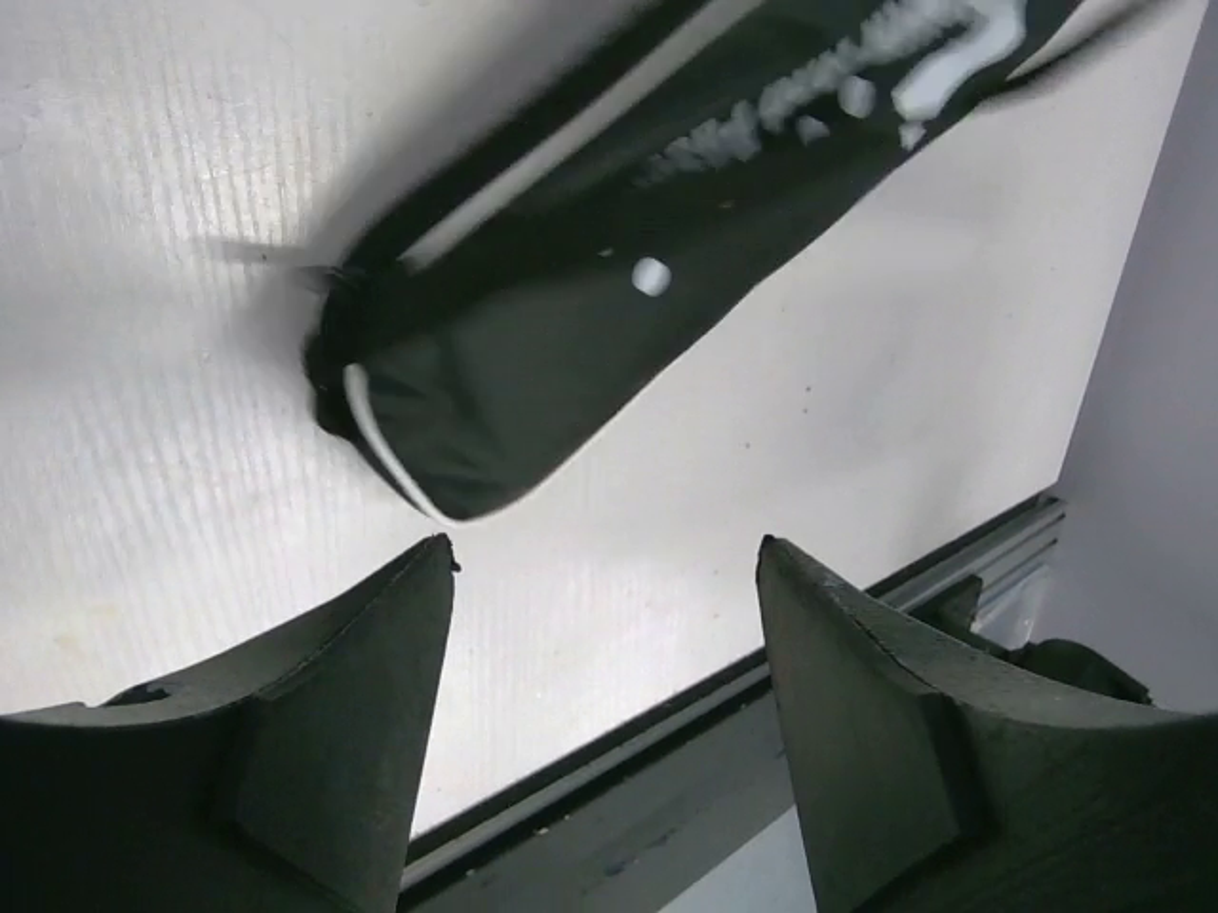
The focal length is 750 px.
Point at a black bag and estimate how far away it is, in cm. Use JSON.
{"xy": [471, 366], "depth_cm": 21.1}
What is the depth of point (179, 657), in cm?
22.0
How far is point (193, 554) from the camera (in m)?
0.21
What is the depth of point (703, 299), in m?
0.25
